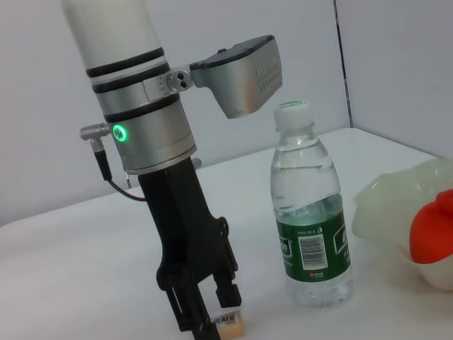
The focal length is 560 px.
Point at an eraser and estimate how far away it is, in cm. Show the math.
Position in the image: (229, 324)
Opposite edges: (217, 329), (243, 322)
Span in the image = √((243 − 217)² + (329 − 322)²) = 27 px
True span ≈ 2.2 cm
Distance from the camera = focal length × true span / span in the image = 560 × 2.2 / 27 = 45.6 cm
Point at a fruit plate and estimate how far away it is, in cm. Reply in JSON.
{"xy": [394, 198], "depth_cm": 58.4}
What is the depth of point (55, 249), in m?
0.710
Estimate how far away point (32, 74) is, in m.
0.818
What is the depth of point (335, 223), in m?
0.470
